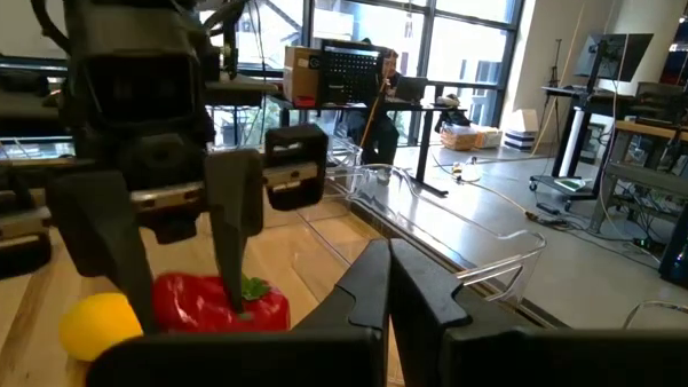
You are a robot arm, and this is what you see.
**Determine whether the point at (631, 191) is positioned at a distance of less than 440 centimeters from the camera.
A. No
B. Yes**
B

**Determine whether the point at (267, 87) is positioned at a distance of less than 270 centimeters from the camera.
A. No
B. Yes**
B

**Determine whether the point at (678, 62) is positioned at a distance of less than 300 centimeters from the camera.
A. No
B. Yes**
A

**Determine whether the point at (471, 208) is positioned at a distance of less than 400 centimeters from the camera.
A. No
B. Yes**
B

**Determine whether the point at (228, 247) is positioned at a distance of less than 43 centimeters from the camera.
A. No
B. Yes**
B

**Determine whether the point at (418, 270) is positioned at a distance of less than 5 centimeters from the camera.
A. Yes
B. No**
B

